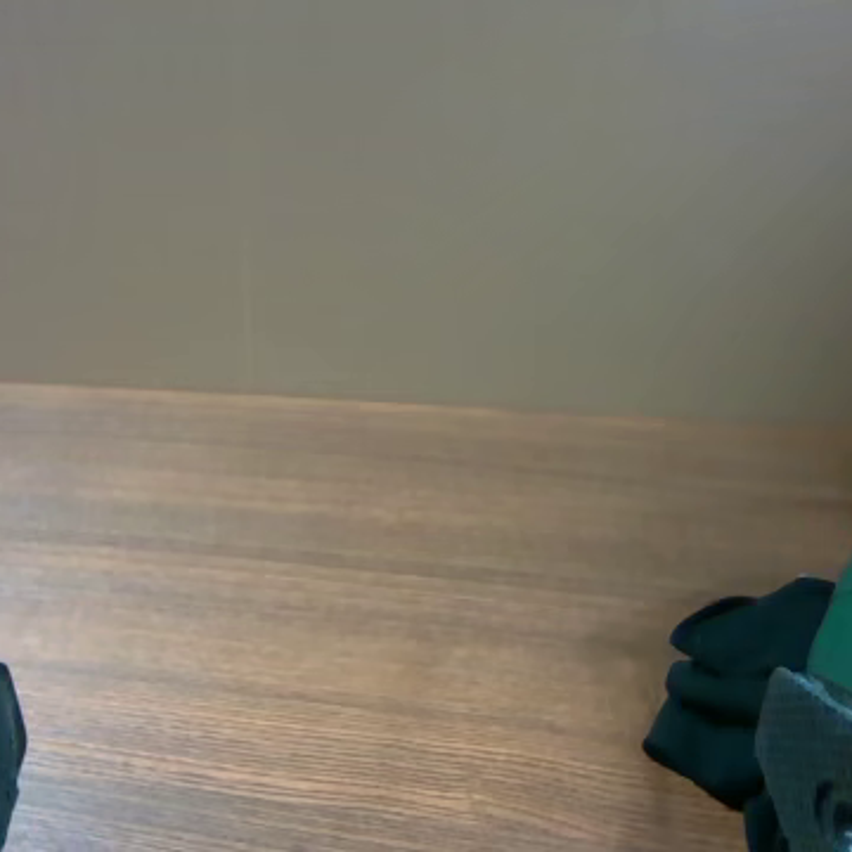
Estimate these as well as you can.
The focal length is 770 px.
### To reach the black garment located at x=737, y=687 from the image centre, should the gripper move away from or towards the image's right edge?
Towards

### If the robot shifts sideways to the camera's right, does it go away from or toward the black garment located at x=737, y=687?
Toward

